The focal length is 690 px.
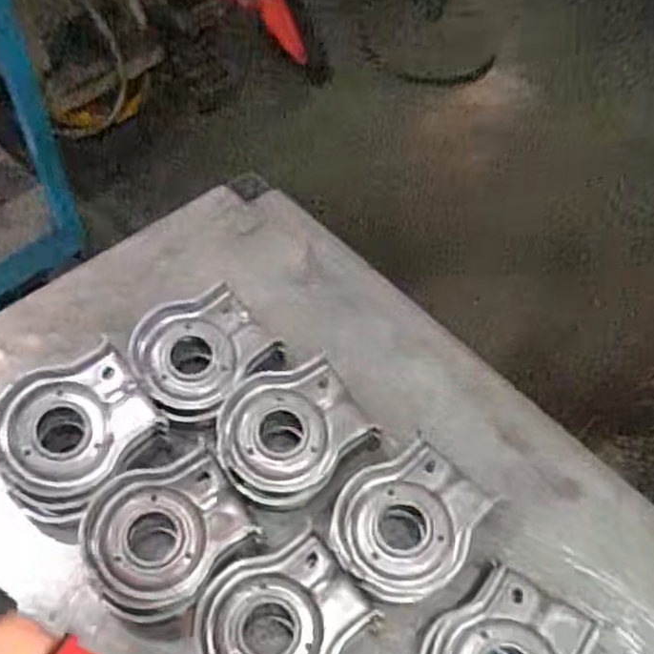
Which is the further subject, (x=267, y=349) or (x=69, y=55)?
(x=69, y=55)

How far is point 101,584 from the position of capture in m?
0.51

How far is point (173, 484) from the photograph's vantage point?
54.7cm

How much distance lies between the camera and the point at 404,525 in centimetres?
56.7

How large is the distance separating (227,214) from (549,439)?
41.3 centimetres

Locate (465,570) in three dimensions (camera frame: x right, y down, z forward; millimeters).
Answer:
(112, 198, 550)

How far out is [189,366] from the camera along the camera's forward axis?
63.1 cm

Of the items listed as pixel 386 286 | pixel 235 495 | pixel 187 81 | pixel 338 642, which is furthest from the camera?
pixel 187 81

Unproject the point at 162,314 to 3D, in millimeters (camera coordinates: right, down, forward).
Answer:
(-150, -10, 627)

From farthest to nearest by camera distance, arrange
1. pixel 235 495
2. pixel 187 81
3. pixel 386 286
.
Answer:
pixel 187 81
pixel 386 286
pixel 235 495

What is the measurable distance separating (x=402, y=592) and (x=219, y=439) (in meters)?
0.19

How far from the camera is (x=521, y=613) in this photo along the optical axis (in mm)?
511

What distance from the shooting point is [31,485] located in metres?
0.53

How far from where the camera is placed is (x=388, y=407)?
64.5 centimetres

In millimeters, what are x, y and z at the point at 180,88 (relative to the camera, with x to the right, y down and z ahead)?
(-454, -726, 2191)

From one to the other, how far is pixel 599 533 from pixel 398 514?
173 mm

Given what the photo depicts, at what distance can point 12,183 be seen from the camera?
5.205ft

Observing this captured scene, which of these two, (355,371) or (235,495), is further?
(355,371)

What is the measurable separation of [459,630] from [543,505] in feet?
0.48

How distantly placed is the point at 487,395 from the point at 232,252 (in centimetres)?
30.1

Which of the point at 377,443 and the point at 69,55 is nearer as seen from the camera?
the point at 377,443

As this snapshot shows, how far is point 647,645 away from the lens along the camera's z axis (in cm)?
53.1

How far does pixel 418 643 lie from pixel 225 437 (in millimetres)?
221
